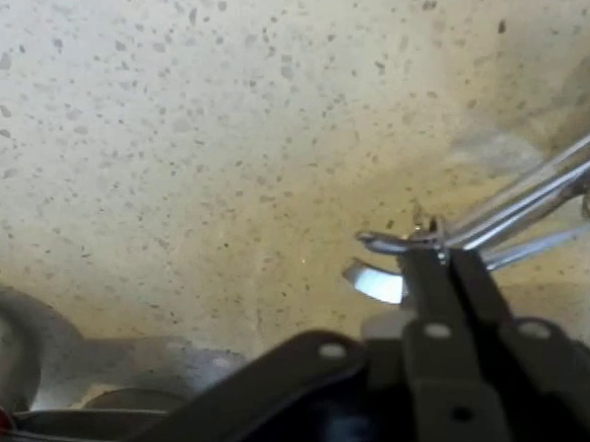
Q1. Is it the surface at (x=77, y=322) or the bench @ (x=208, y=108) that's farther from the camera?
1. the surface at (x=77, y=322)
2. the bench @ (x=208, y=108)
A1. 1.

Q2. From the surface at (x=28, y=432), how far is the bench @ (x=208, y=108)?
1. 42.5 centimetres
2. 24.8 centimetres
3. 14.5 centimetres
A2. 3.

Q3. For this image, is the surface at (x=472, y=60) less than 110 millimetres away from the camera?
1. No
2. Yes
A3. 1.

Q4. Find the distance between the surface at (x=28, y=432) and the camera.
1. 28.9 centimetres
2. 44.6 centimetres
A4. 1.

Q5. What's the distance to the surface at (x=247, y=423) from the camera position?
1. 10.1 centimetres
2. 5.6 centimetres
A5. 1.

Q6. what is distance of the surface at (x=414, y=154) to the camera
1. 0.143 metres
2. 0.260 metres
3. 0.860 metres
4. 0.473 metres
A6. 2.

